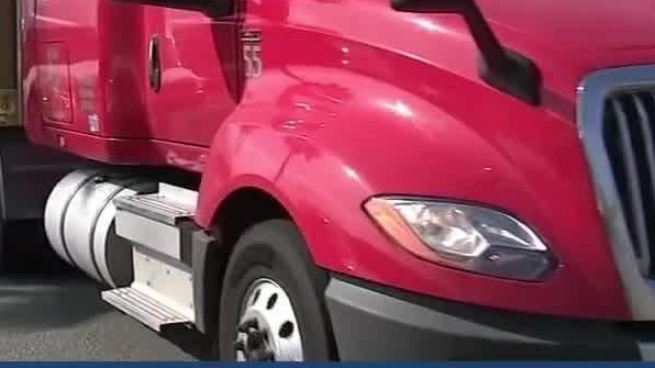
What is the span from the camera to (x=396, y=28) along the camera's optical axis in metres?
4.14

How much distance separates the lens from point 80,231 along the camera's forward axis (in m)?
6.73

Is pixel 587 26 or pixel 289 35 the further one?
pixel 289 35

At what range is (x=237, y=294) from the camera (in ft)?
14.7

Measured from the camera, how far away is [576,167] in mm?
3543

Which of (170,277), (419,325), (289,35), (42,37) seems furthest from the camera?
(42,37)

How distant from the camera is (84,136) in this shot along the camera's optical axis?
6587 millimetres

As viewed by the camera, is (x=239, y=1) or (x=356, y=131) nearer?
(x=356, y=131)

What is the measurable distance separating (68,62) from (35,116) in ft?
3.22

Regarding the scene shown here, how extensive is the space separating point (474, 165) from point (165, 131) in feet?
8.45

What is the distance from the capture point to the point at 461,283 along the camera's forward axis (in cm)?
354

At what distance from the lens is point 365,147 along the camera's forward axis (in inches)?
152

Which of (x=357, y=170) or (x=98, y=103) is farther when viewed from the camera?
(x=98, y=103)

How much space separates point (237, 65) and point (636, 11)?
182 cm

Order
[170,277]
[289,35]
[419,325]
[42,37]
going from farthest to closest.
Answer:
1. [42,37]
2. [170,277]
3. [289,35]
4. [419,325]

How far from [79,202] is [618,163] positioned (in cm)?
408

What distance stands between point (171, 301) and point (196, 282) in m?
0.71

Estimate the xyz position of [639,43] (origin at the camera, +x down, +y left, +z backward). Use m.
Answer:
(-0.45, -0.98, -3.76)

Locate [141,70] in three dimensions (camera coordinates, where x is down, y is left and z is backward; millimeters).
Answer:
(-593, 977, -6075)

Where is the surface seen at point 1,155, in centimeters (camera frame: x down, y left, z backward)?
(-20, 232, -821)

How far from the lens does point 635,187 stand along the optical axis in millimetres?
3580

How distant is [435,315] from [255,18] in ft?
6.11

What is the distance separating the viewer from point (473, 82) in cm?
381
